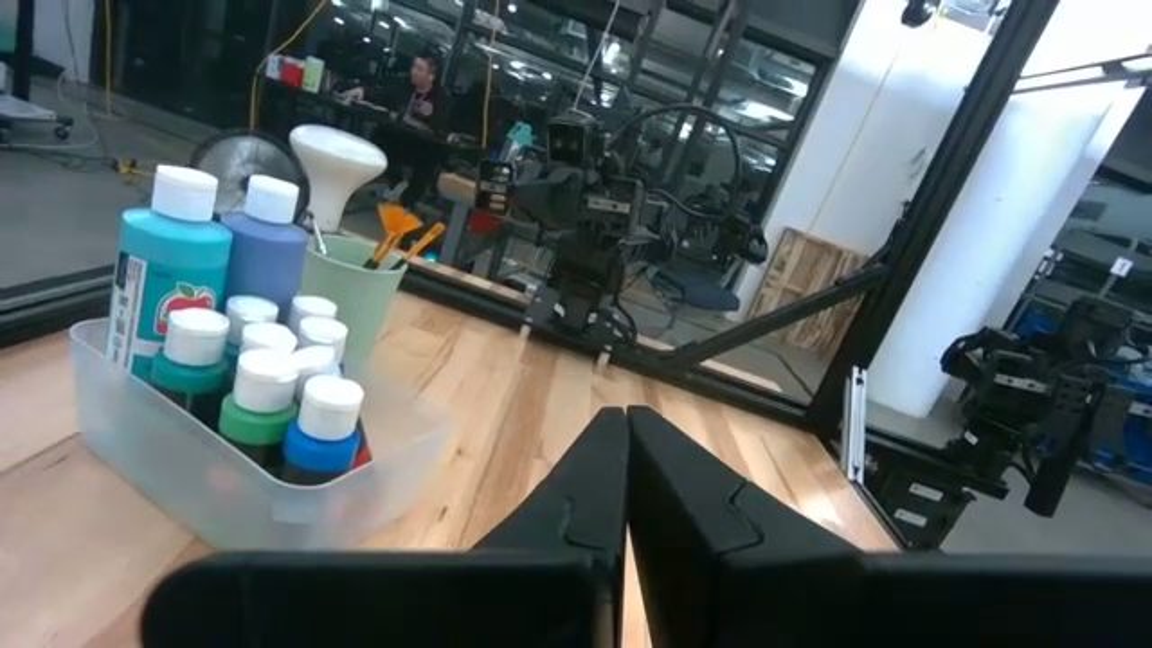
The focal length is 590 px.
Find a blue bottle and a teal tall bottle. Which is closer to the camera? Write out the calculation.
Blue bottle: pixel (270, 242), depth ≈ 33.8 cm
Teal tall bottle: pixel (173, 243), depth ≈ 29.3 cm
Depths: 29.3 < 33.8
Answer: teal tall bottle
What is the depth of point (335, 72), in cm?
403.2
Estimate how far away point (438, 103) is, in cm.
405.8
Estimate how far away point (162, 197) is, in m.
0.295
